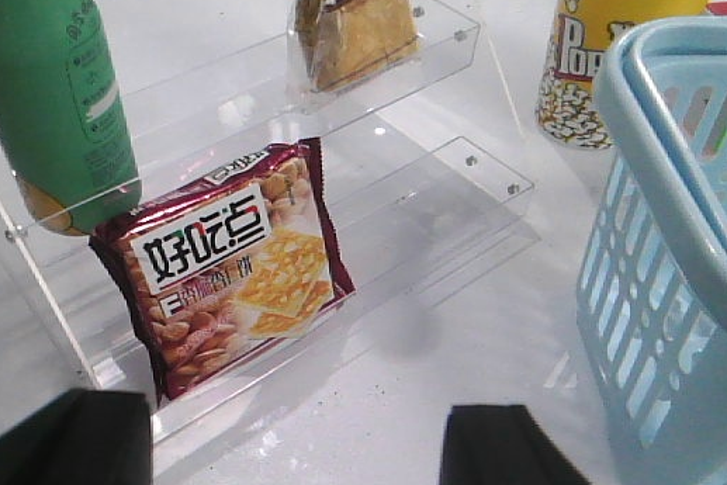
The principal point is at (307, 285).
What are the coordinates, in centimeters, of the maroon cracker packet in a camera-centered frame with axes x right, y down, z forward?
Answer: (-4.6, -1.1, 39.4)
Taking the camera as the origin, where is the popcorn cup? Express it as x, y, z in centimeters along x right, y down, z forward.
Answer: (21.0, -20.3, 50.9)
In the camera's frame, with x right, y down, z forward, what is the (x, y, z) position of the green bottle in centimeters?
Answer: (-12.2, -11.0, 30.6)
